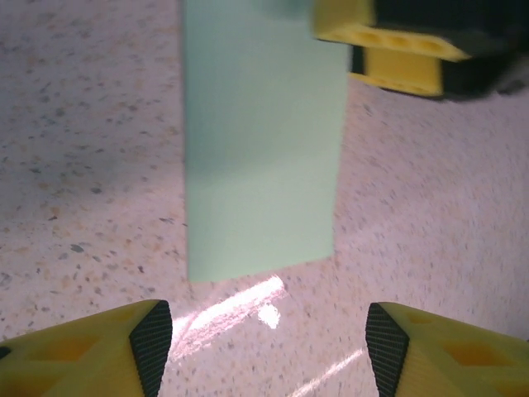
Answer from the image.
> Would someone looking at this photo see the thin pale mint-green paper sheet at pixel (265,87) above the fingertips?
Yes.
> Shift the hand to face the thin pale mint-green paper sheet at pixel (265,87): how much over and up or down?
0.3 cm to the left and 4.6 cm up.
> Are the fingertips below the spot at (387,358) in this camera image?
No.
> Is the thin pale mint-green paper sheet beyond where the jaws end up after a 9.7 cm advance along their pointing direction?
yes
